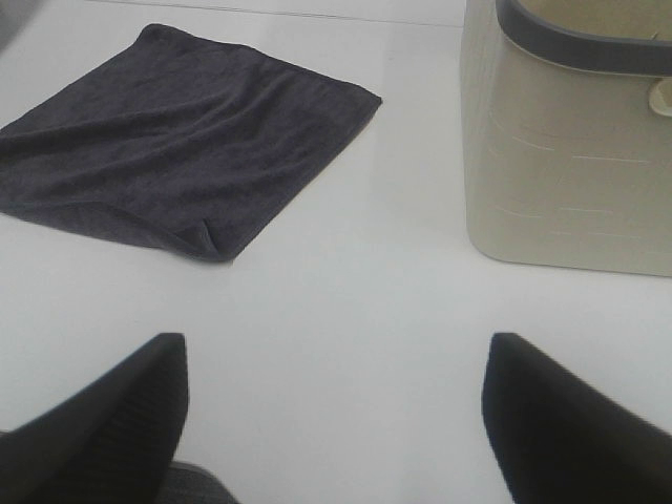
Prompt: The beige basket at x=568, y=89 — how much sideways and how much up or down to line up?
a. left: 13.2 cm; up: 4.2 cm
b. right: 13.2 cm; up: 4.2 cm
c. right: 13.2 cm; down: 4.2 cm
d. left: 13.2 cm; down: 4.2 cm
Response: b

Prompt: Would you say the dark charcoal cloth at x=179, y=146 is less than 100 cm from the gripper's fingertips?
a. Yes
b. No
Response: a

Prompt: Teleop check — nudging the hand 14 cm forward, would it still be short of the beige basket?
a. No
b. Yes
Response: b

